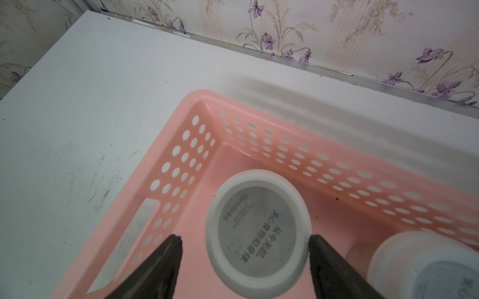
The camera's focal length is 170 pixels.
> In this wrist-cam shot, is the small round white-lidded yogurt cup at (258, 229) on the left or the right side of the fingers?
right
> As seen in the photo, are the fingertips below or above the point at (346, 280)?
above
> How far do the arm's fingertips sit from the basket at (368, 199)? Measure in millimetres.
125
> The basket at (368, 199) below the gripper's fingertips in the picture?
no
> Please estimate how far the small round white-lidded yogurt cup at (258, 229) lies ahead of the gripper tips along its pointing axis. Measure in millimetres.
12
